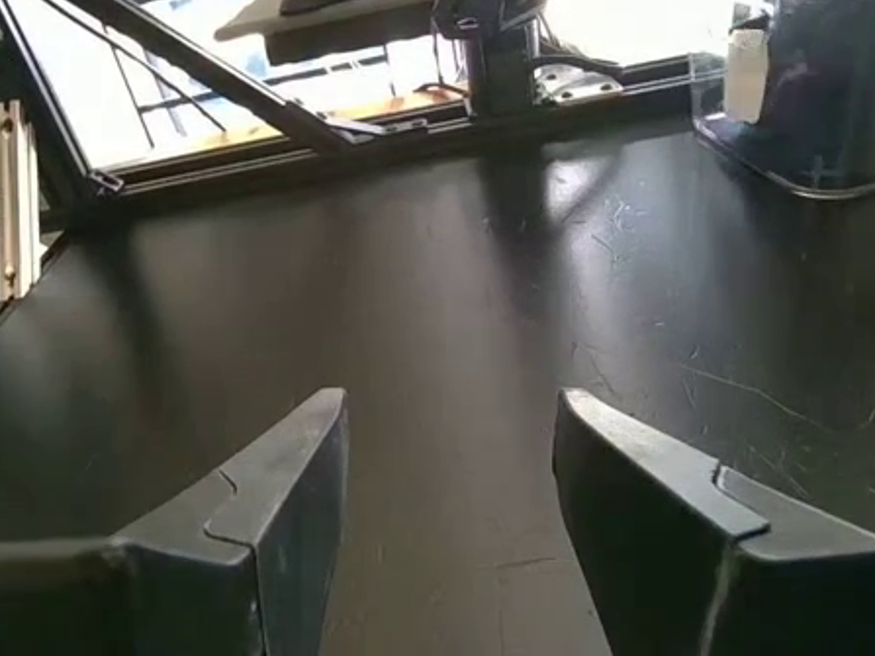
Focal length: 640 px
1. Which way, and how far, should the hand shift sideways to be centered on the white tag at (746,42)? Round it.
It's 7 inches to the right.
2. How far above or below the gripper's pointing line does the white tag at (746,42) sit in the in-hand camera? Round it.
About 3 inches up.
3. how much further forward from the fingertips to the white tag at (746,42)
Round it.
The white tag at (746,42): 11 inches.
